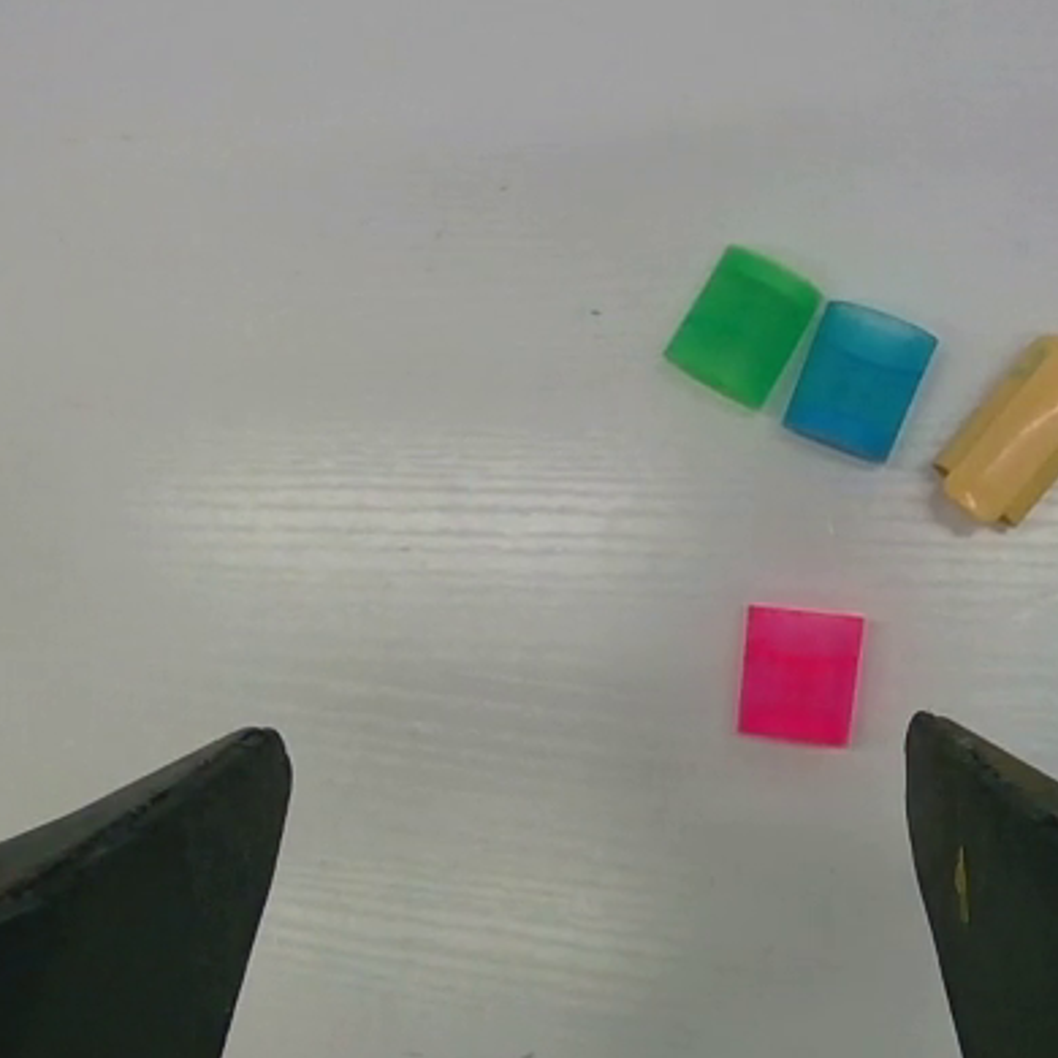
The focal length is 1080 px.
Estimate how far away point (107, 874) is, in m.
0.10
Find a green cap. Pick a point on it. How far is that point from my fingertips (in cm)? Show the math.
Where the fingertips would meet: pixel (591, 748), depth ≈ 14.9 cm
Green cap: pixel (736, 343), depth ≈ 24.7 cm
Ahead = object depth − fingertip depth = 24.7 − 14.9 = 9.8 cm
Right of the fingertips ≈ 3.0 cm
Down from the fingertips ≈ -8.1 cm
Straight-line distance = √(ahead² + right² + down²) = √(9.8² + 3.0² + (-8.1)²) = 13.1 cm
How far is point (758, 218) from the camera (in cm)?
25.8
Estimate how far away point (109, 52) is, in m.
0.29
